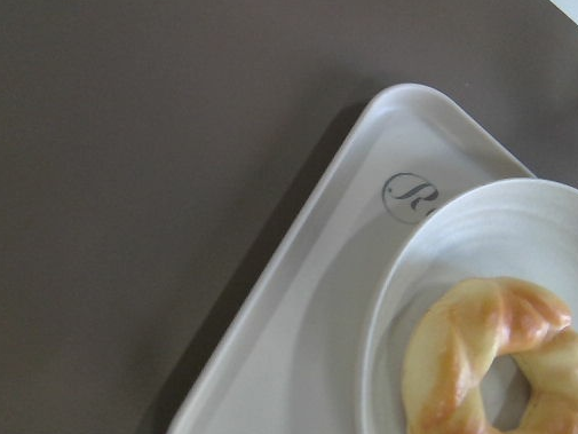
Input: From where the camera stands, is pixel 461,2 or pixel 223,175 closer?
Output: pixel 223,175
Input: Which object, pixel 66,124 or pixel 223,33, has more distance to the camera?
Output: pixel 223,33
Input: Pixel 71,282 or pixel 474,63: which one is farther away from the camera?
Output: pixel 474,63
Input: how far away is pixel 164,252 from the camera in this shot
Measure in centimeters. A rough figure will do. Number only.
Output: 20
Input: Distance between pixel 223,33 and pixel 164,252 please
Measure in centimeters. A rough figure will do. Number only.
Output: 10
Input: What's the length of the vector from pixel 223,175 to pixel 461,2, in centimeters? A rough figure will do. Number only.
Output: 17
